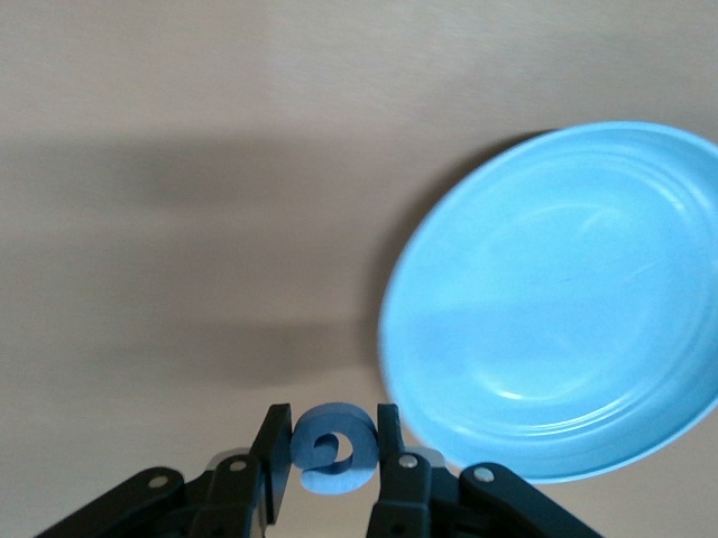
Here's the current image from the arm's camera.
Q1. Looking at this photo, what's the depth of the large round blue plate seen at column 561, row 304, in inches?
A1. 9.0 in

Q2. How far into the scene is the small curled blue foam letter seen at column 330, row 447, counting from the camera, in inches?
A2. 5.7 in

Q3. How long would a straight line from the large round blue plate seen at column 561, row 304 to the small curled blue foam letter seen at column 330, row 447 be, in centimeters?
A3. 15.0 cm

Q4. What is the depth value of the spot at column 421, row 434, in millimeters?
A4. 230 mm

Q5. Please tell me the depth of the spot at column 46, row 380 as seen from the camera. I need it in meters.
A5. 0.229 m

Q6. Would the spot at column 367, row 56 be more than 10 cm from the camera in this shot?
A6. yes

